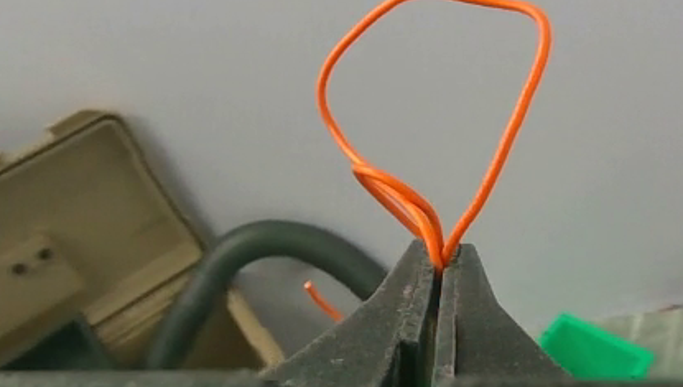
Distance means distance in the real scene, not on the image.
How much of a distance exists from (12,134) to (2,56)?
11.0cm

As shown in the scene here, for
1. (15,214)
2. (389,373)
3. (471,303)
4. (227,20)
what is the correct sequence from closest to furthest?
(389,373) → (471,303) → (227,20) → (15,214)

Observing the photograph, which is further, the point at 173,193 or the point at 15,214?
the point at 173,193

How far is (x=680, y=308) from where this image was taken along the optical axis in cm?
79.8

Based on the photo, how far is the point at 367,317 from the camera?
10.1cm

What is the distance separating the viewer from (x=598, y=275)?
32.20 inches

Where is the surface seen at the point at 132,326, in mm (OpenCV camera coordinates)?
(-239, 155, 899)

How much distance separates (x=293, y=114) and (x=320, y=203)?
122mm

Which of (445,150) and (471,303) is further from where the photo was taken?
(445,150)

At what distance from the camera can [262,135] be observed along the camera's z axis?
0.812 m

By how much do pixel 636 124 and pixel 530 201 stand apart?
5.86 inches

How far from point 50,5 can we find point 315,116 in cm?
28.3

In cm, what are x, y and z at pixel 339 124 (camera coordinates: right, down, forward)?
(0.1, -7.4, 77.4)

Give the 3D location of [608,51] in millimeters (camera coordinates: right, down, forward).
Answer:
(252, -134, 642)

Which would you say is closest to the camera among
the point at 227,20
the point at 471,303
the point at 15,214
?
the point at 471,303

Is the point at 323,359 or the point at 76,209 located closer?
the point at 323,359

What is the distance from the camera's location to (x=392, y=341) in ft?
0.297

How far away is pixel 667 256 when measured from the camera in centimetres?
77.5

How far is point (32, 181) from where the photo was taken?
0.832m

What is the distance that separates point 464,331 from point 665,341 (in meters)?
0.782

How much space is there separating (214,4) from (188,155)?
0.202m

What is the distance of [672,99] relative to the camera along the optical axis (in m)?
0.653

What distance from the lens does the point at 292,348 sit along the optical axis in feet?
3.314
